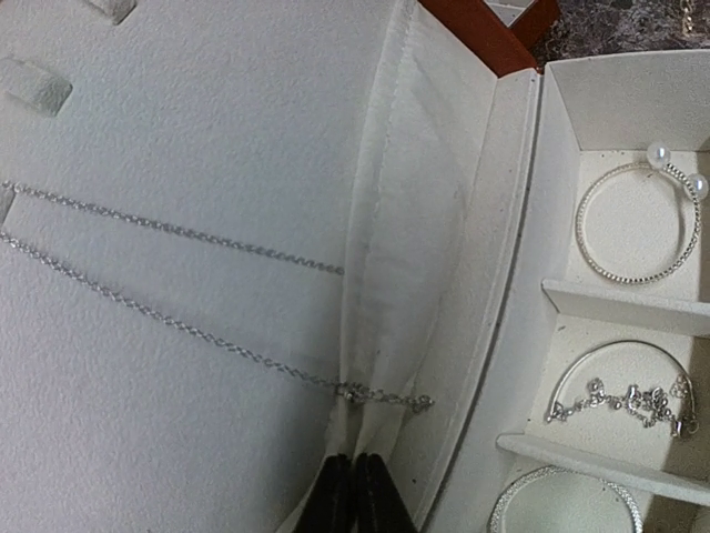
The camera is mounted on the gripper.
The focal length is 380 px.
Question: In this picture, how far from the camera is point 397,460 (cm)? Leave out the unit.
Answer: 10.3

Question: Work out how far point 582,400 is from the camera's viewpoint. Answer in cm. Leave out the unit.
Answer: 12.3

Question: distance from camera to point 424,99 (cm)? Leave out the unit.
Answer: 11.1

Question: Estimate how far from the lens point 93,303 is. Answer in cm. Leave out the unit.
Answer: 6.4

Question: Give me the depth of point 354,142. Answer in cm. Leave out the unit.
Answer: 10.0

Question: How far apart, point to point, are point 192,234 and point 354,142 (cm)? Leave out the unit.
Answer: 5.0

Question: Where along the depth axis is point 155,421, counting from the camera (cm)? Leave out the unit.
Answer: 7.2

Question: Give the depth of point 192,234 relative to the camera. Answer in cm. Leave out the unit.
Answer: 7.7

